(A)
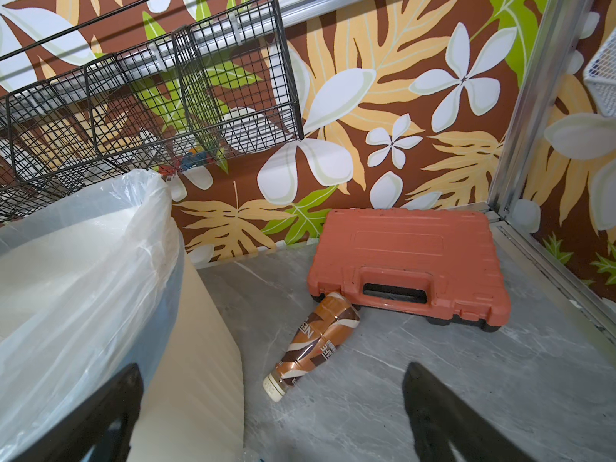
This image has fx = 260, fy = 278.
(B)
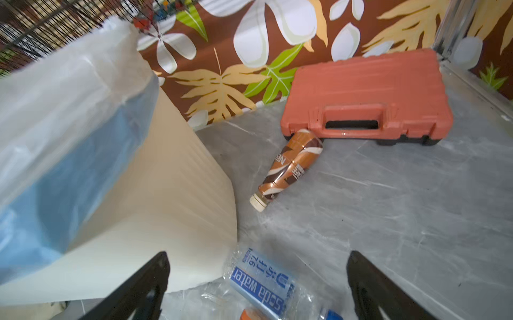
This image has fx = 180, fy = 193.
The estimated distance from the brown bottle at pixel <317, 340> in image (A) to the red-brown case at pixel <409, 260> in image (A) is 185 mm.
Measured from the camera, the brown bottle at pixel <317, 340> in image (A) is 358 mm away.
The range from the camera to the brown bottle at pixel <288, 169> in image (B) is 314 mm.
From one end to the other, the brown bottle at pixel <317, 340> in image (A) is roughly 165 mm.
